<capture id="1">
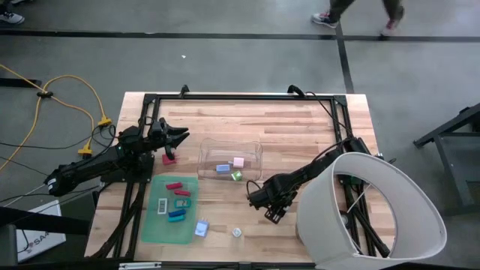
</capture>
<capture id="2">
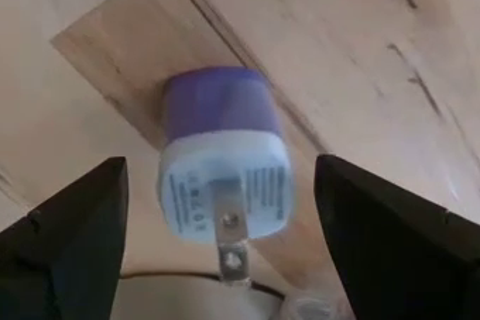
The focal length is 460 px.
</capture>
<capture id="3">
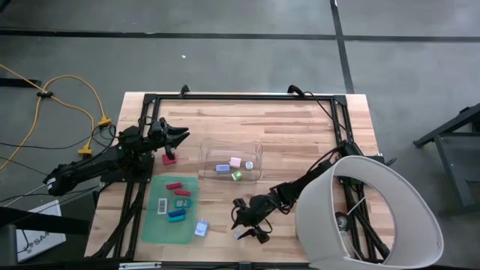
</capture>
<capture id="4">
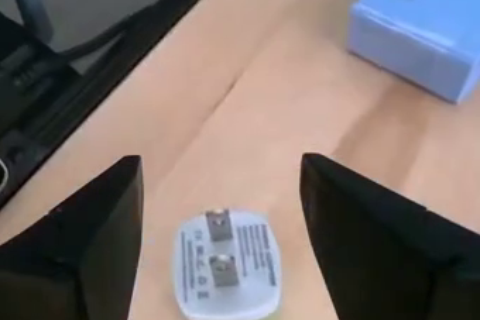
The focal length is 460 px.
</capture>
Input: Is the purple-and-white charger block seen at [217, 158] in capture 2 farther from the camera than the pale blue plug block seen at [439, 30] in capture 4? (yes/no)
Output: No.
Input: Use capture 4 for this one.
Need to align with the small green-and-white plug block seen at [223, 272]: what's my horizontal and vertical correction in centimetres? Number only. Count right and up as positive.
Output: 0.0, -3.4
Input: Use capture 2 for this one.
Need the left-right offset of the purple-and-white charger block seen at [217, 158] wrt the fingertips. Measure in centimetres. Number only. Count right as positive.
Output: -0.3
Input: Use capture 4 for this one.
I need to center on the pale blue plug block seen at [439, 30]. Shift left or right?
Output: right
